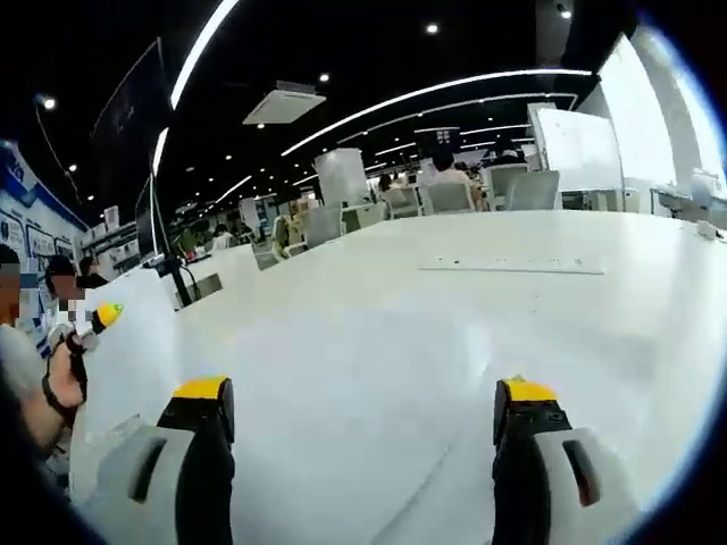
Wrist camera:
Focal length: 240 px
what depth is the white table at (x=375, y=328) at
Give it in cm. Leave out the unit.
23.2
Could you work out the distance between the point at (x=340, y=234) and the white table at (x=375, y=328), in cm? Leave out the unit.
206.3
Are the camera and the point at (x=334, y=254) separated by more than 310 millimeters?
Yep.
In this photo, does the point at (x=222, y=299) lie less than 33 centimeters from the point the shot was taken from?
Nope.
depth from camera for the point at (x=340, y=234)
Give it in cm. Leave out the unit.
223.3
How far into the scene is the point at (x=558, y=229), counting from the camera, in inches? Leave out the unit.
15.9
